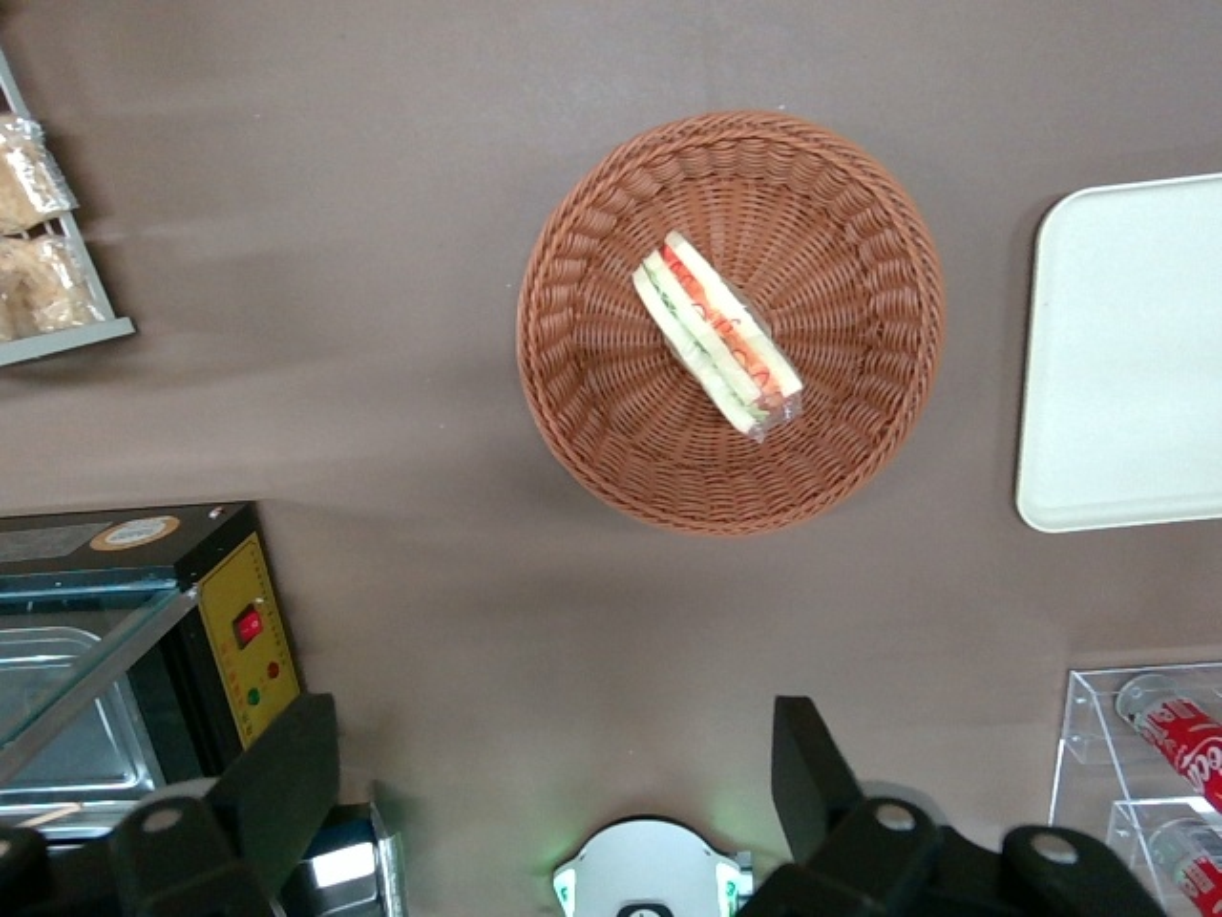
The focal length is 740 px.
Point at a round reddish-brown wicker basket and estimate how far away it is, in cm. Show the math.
Position in the image: (573, 383)
Endpoints: (518, 322), (944, 322)
Apparent span = 944 - 518 = 426 px
Physical span ≈ 29.0 cm
Depth = focal length * physical span / apparent span = 740 * 29.0 / 426 = 50.4 cm
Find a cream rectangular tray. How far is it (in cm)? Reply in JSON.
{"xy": [1125, 365], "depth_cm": 56.4}
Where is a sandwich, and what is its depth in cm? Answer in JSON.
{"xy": [716, 337], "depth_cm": 47.3}
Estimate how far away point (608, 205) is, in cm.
50.0
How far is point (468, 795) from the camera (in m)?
0.728
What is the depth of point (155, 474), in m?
0.617
